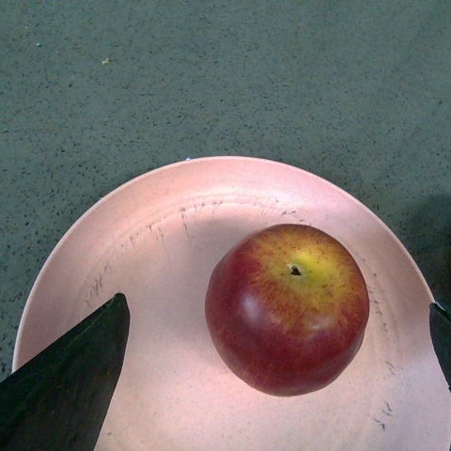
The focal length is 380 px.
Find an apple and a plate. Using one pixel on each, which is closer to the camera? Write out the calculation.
Apple: pixel (287, 303), depth ≈ 15.3 cm
Plate: pixel (151, 241), depth ≈ 23.3 cm
Compare the depths: 15.3 < 23.3
Answer: apple
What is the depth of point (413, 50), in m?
0.408
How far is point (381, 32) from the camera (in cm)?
41.5
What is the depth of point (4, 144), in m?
0.256
